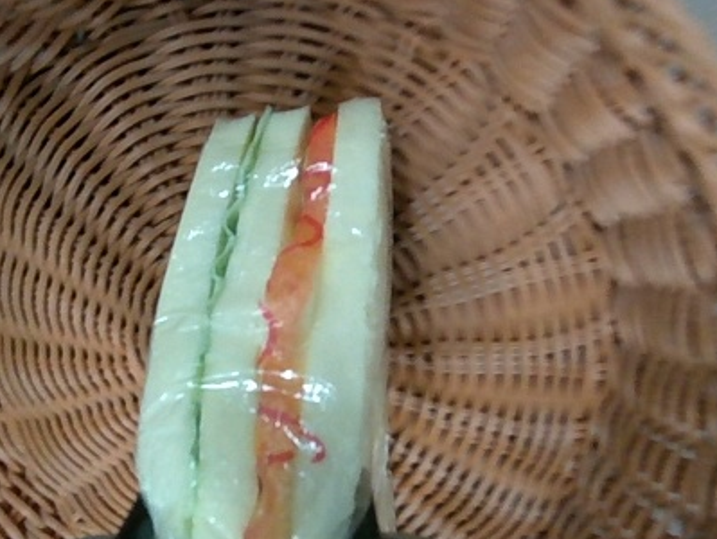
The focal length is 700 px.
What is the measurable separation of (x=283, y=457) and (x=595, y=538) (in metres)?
0.118

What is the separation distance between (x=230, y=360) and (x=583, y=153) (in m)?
0.102

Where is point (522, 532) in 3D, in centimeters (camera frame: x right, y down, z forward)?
(5.1, 8.1, 22.3)

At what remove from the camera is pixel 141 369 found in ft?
0.746

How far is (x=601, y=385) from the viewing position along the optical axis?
0.206m

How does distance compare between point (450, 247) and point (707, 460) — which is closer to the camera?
point (707, 460)

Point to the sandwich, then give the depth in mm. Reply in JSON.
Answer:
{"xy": [277, 356], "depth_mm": 146}

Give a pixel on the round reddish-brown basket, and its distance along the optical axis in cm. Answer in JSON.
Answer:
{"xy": [595, 230], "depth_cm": 19.0}

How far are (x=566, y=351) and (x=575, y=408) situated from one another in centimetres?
1.8

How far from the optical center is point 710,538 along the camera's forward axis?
0.177 m

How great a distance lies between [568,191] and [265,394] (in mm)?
100

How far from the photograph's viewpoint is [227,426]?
141 mm

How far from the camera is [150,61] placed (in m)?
0.200

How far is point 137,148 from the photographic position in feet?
0.684

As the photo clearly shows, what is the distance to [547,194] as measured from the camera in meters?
0.192

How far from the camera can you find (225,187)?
16.7 cm

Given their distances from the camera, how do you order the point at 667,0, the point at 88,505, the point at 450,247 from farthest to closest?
the point at 88,505
the point at 450,247
the point at 667,0

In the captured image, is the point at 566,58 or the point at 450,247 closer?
the point at 566,58

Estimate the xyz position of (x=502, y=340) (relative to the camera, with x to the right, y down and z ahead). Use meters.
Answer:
(0.042, 0.021, 0.207)
